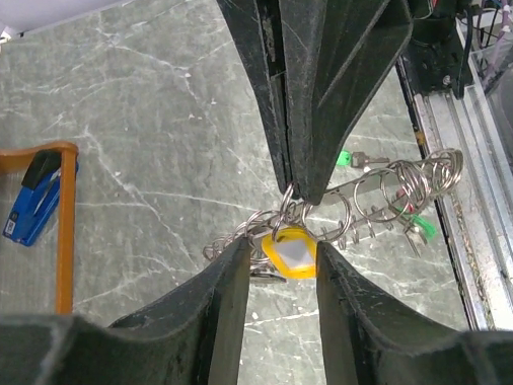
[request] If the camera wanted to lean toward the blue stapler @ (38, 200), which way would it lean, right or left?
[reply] left
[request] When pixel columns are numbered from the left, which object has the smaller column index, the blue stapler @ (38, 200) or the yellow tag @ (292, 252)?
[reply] the blue stapler
